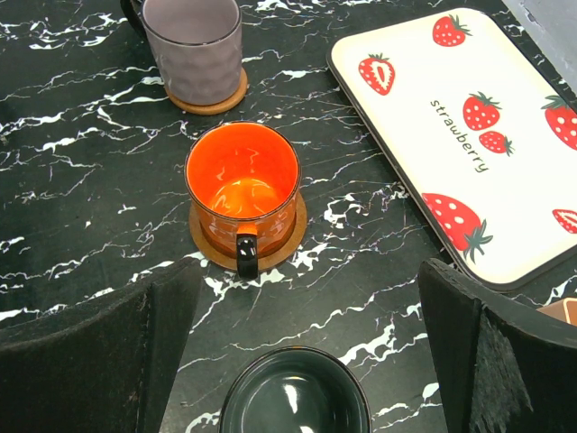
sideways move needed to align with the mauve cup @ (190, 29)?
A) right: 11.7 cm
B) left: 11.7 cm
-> B) left: 11.7 cm
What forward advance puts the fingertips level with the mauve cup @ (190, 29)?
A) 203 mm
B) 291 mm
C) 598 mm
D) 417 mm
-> B) 291 mm
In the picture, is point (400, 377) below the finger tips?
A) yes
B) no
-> A) yes
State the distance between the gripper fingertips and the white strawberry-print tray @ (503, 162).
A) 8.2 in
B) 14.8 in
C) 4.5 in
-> B) 14.8 in
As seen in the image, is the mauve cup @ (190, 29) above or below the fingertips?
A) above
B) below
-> A) above
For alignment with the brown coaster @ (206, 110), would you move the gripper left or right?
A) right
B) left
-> B) left
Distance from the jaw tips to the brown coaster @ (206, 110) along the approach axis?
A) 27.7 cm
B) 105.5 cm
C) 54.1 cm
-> A) 27.7 cm
